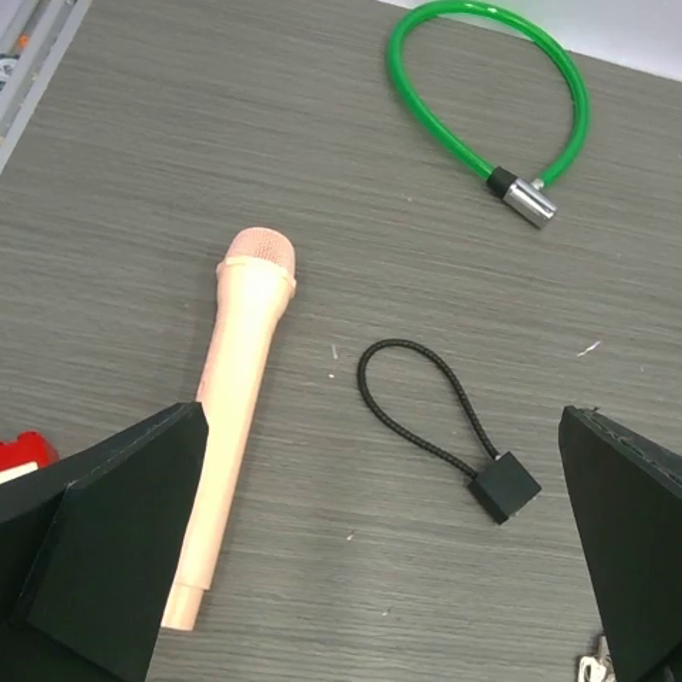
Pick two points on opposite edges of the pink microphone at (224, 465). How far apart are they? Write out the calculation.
True size: about 21.3 cm
Endpoints: (203, 595), (264, 228)
Size in pixels = sqrt((264 - 203)^2 + (595 - 228)^2) = 372 px
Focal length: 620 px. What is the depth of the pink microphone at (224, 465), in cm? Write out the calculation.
Depth = focal length * true size / size in pixels = 620 * 21.3 / 372 = 35.5 cm
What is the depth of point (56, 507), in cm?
8.4
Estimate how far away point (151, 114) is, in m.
0.460
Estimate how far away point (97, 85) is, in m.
0.462
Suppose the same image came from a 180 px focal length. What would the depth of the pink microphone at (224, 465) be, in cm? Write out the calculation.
Depth = focal length * true size / size in pixels = 180 * 21.3 / 372 = 10.3 cm
